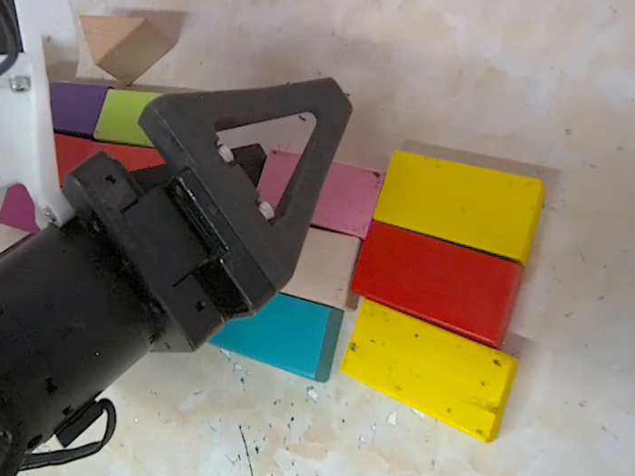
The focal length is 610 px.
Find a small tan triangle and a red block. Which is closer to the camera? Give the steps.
Small tan triangle: pixel (123, 39), depth ~ 34.7 cm
Red block: pixel (428, 278), depth ~ 24.3 cm
Depths: 24.3 < 34.7
Closer: red block
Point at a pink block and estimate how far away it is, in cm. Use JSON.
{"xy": [350, 184], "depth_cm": 27.0}
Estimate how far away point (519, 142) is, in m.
0.254
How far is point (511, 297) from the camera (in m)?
0.229
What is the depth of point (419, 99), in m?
0.281
